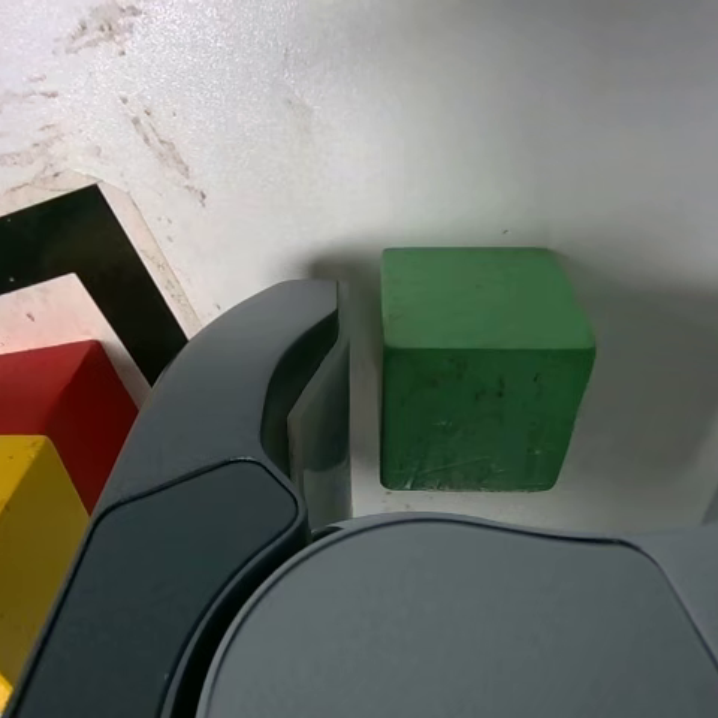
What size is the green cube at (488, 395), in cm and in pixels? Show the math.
Actual span ≈ 5.2 cm
Edge pixels: (488, 249), (488, 489)
Apparent span = 489 − 249 = 240 px
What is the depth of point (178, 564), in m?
0.07
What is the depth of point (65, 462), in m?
0.14
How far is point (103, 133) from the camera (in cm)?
12.5
